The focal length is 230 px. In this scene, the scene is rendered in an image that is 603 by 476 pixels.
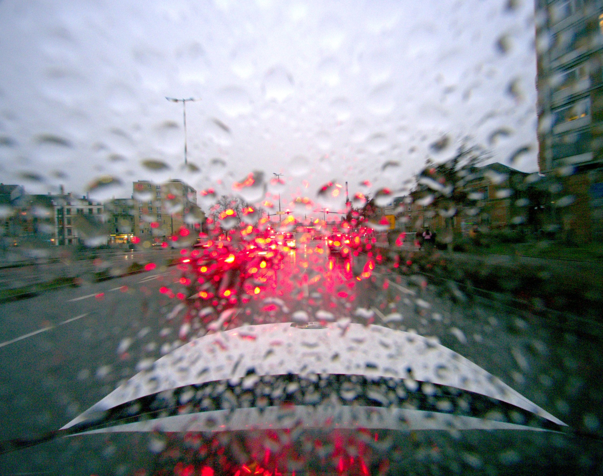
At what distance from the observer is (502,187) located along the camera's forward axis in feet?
129

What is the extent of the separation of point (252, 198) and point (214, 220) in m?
32.6

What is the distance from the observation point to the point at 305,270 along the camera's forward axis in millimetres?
10192

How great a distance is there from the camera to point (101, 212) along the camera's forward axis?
77.9 metres

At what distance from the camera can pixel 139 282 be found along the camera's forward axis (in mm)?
8086

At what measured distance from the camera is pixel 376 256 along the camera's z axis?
1463cm

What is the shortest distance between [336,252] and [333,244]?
72cm

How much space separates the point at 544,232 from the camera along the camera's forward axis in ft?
84.7

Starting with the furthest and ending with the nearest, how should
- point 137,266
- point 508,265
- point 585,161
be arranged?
1. point 585,161
2. point 137,266
3. point 508,265

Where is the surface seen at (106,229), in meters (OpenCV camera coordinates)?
(-69.26, -2.28, 78.44)

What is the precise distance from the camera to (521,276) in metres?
5.32

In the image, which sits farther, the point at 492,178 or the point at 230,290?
the point at 492,178

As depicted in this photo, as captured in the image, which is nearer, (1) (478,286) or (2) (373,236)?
(1) (478,286)

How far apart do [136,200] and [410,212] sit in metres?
94.3

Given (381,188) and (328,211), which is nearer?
(381,188)

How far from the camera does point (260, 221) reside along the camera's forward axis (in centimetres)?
3909

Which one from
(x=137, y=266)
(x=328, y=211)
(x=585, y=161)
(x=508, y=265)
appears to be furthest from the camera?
(x=328, y=211)

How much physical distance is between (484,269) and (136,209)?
98765 millimetres

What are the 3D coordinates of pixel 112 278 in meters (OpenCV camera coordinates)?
(-7.51, 1.62, 8.79)

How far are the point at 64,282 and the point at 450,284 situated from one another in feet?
44.7

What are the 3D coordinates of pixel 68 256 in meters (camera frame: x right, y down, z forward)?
(-21.11, 1.74, 20.13)

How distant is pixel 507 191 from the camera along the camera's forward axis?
127 feet

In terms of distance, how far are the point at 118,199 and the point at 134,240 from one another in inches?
584
